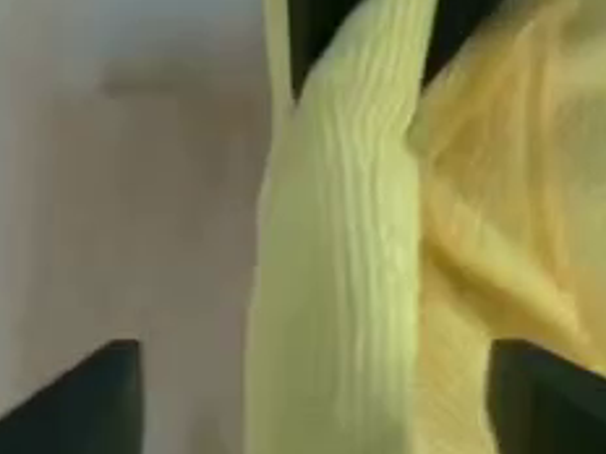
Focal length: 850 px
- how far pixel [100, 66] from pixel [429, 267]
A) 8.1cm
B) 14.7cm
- A
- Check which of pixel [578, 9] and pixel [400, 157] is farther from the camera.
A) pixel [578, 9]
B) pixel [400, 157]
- A
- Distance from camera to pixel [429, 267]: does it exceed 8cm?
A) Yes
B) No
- A
